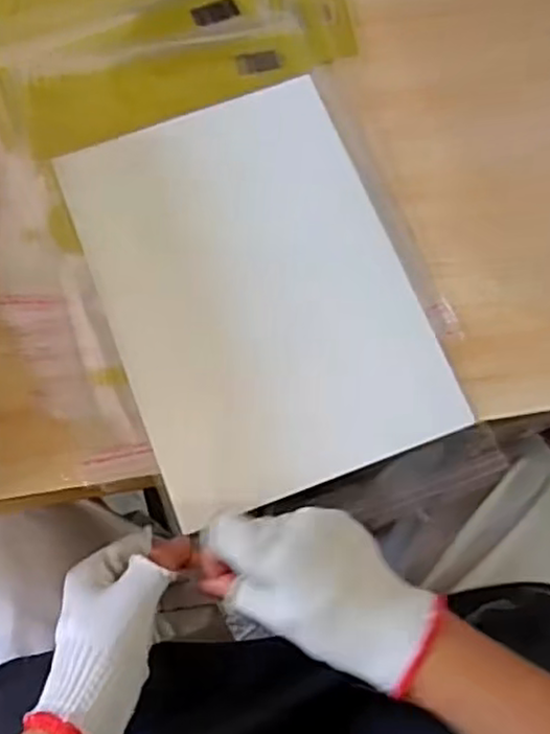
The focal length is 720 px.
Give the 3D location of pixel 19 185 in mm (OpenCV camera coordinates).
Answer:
(-187, -133, 518)

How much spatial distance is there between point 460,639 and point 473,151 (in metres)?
0.352

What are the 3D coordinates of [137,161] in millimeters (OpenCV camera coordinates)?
(-99, -147, 512)

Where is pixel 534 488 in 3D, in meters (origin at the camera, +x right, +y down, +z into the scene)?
(0.210, 0.099, 0.597)

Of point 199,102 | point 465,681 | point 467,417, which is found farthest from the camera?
point 199,102

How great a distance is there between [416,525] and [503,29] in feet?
1.324

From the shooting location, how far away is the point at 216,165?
513mm

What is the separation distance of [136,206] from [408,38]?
263 mm

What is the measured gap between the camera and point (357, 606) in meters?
0.386

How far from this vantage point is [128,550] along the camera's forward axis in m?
0.445

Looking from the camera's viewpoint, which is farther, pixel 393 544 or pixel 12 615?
pixel 393 544

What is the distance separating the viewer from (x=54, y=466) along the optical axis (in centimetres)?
46.8

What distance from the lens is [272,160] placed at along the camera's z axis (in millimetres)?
520

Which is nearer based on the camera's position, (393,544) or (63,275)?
(63,275)

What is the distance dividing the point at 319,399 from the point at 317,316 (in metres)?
0.060

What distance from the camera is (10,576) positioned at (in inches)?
20.37

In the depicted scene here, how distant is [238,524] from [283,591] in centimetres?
4.5

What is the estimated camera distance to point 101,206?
50.7cm

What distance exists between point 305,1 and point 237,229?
0.211 m

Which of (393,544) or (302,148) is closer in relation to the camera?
(302,148)

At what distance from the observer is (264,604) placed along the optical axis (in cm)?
40.8

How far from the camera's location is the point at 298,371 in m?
0.505

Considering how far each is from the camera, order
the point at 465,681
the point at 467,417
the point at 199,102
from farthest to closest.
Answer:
the point at 199,102, the point at 467,417, the point at 465,681
